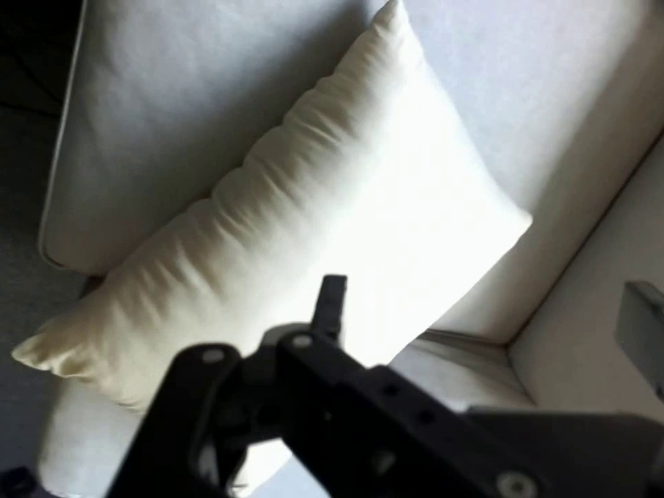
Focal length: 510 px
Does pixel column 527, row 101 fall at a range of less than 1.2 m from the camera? Yes.
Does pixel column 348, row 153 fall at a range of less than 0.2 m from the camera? No.
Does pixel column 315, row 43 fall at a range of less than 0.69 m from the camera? Yes.
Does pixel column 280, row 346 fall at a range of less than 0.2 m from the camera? Yes.
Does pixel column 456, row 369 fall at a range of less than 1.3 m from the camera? Yes.
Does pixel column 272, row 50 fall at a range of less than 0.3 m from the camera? No.
